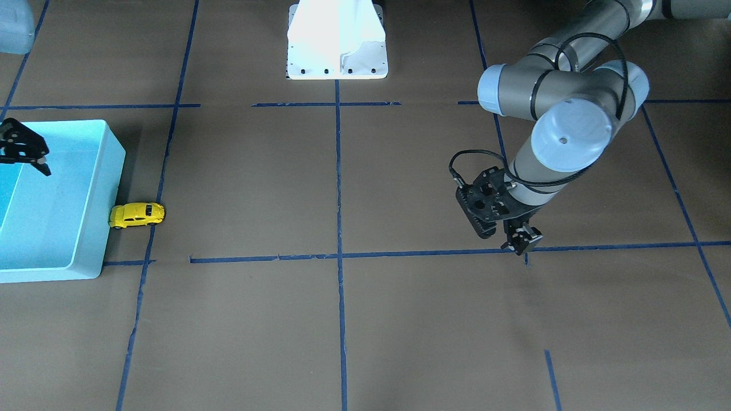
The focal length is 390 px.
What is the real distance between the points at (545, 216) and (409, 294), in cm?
36.3
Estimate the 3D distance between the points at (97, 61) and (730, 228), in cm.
158.2
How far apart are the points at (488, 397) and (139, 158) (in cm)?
90.4
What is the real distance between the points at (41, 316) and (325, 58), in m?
0.842
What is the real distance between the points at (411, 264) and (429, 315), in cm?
11.0
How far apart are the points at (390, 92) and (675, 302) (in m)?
0.791
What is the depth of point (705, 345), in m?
0.789
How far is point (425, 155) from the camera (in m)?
0.945
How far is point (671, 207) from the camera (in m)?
0.917
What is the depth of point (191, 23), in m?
1.080
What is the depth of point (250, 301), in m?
0.790
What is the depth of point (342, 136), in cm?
95.8
